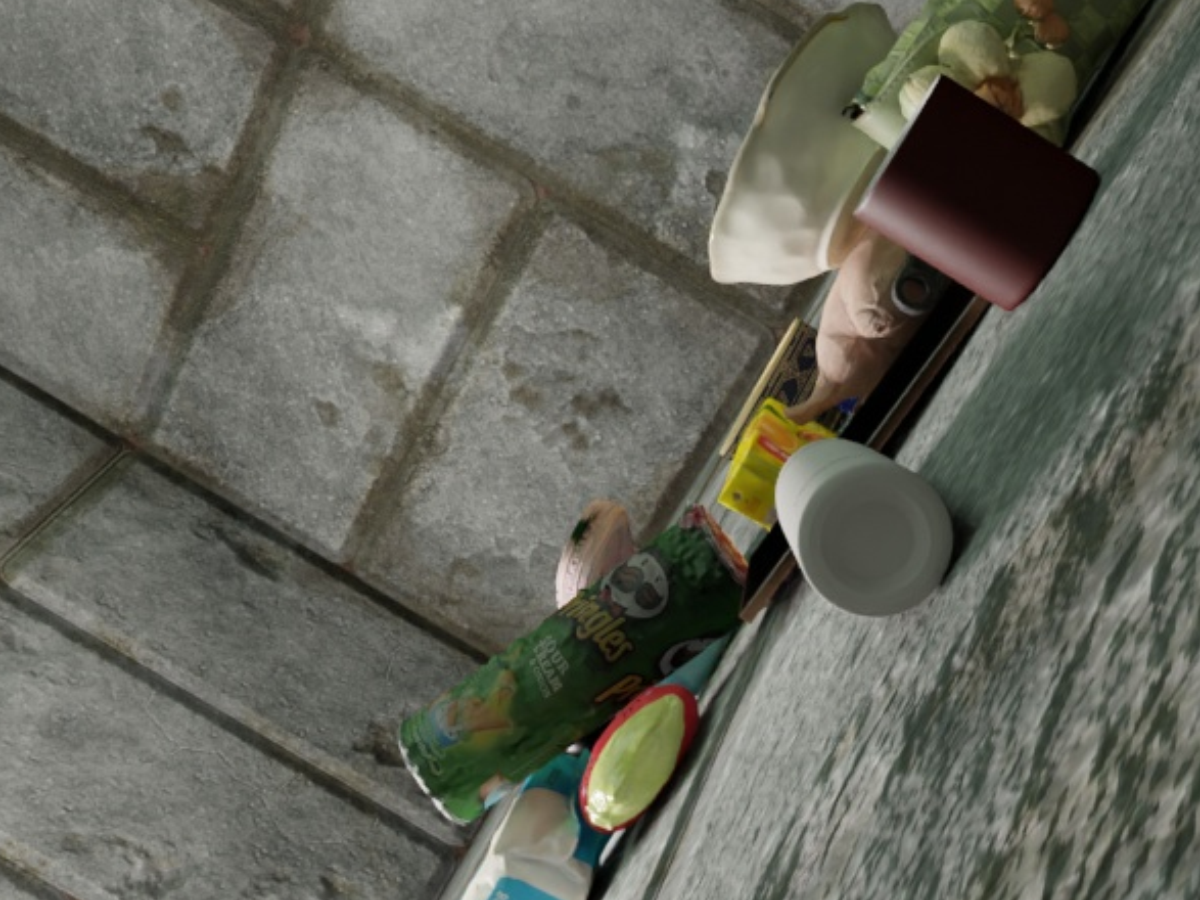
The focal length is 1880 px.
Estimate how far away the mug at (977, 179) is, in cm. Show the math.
Edge pixels: (892, 148), (1062, 255)
True size parallel to the image plane ≈ 9.0 cm
Size in the image = √((1062 − 892)² + (255 − 148)²) = 201 px
Distance = focal length × true size / size in the image = 1880 × 9.0 / 201 = 84.2 cm
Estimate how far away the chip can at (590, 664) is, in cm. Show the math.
Edge pixels: (417, 786), (735, 550)
True size parallel to the image plane ≈ 22.8 cm
Size in the image = √((735 − 417)² + (786 − 550)²) = 396 px
Distance = focal length × true size / size in the image = 1880 × 22.8 / 396 = 108.2 cm
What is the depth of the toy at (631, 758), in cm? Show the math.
Edge pixels: (684, 686), (590, 826)
True size parallel to the image plane ≈ 9.3 cm
Size in the image = √((684 − 590)² + (826 − 686)²) = 169 px
Distance = focal length × true size / size in the image = 1880 × 9.3 / 169 = 103.5 cm
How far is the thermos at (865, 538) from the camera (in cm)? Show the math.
Edge pixels: (777, 524), (954, 525)
True size parallel to the image plane ≈ 6.9 cm
Size in the image = √((954 − 777)² + (525 − 524)²) = 177 px
Distance = focal length × true size / size in the image = 1880 × 6.9 / 177 = 73.3 cm
